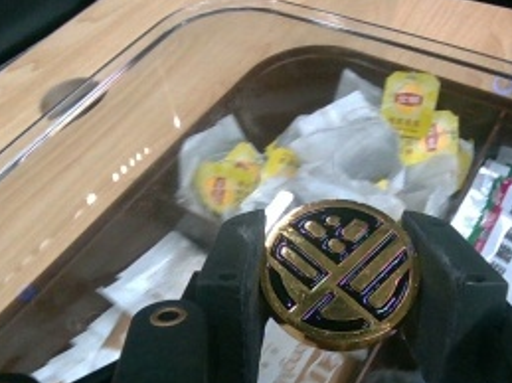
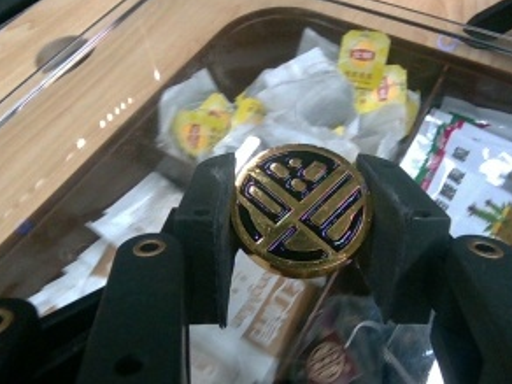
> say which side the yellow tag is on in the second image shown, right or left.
Right
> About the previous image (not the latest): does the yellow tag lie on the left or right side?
Right
